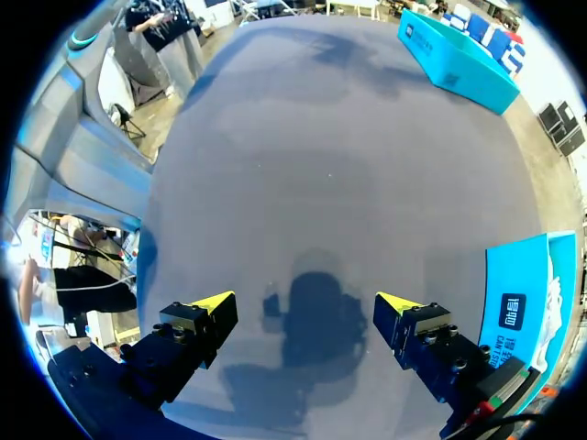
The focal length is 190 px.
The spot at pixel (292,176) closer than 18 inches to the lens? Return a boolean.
true
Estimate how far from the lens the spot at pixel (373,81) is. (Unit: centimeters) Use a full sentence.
The camera sees the spot at pixel (373,81) at a depth of 31.6 centimeters.
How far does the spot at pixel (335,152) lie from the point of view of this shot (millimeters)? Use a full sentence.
The spot at pixel (335,152) appears at a camera distance of 279 millimeters.
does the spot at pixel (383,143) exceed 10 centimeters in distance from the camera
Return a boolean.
true
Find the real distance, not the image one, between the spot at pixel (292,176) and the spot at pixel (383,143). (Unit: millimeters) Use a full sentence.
The direct distance between the spot at pixel (292,176) and the spot at pixel (383,143) works out to 160 millimeters.
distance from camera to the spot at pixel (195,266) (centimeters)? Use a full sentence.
The range from the camera to the spot at pixel (195,266) is 25.5 centimeters.
